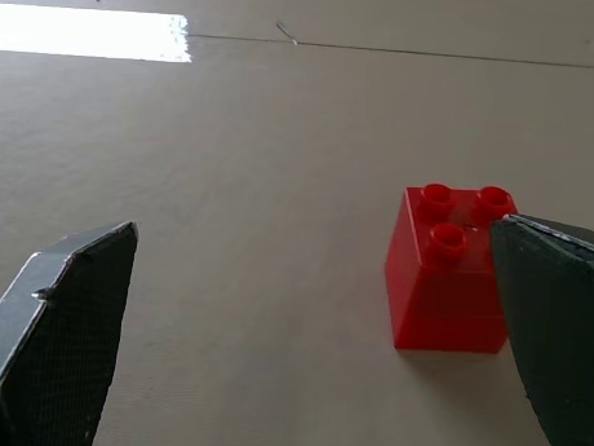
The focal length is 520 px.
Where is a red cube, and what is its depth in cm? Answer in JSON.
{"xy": [447, 270], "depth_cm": 12.4}
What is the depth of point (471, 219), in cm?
13.8
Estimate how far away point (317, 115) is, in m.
0.22
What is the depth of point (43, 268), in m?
0.07
